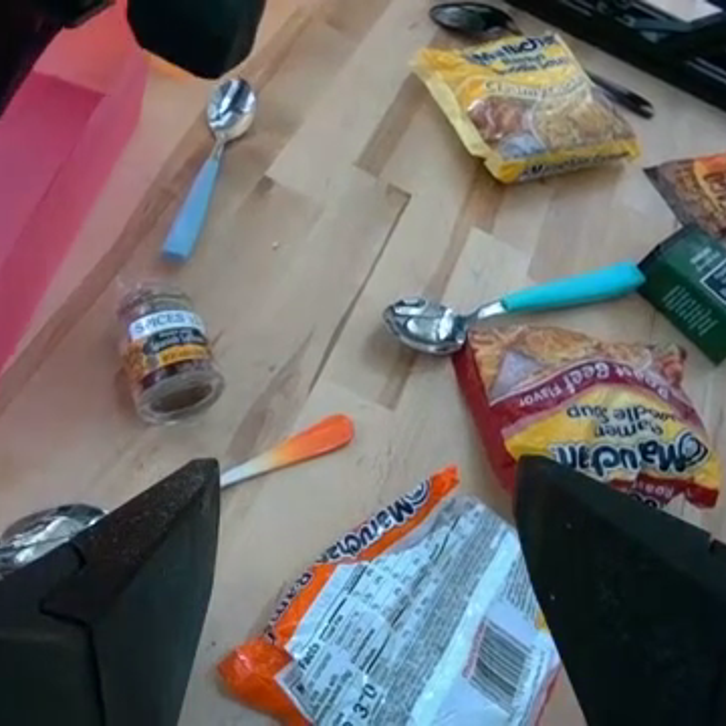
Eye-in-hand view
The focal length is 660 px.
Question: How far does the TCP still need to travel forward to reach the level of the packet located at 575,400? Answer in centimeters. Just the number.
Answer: 20.3

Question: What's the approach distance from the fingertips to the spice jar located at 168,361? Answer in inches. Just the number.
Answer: 6.8

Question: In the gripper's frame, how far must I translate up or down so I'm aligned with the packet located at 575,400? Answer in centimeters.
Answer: down: 7.0

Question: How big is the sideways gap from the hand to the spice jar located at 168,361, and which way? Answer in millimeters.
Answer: left: 72

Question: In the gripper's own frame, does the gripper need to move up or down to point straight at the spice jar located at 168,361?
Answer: down

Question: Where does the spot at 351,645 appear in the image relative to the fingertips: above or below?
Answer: below

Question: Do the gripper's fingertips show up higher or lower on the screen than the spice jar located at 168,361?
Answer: lower

